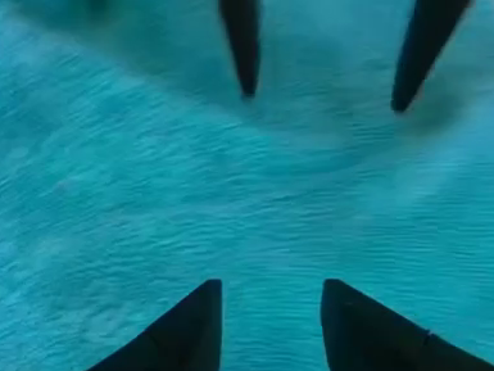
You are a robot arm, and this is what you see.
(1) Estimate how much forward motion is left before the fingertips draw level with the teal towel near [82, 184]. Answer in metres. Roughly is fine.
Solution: 0.07 metres
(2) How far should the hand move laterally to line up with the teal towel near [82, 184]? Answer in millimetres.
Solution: left by 71 millimetres
